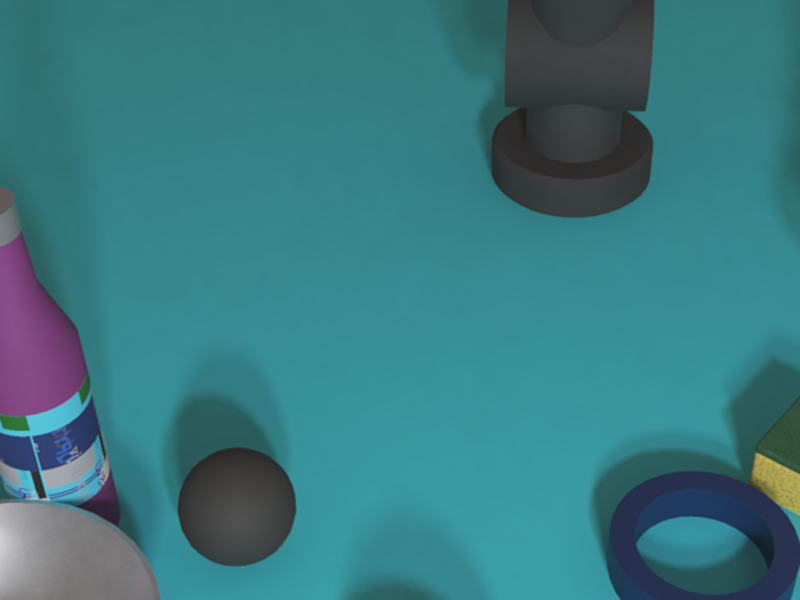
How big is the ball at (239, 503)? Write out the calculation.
Actual size ~ 6.4 cm
Opposite edges: (195, 548), (278, 465)
Size in the image = sqrt((278 - 195)**2 + (548 - 465)**2) = 117 px
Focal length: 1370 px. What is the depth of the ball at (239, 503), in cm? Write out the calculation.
Distance = focal length * actual size / size in the image = 1370 * 6.4 / 117 = 74.9 cm
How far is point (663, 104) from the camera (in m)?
1.154
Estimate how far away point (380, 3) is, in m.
1.309
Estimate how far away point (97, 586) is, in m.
0.748
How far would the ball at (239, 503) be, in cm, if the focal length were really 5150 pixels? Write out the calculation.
Distance = focal length * actual size / size in the image = 5150 * 6.4 / 117 = 281.7 cm
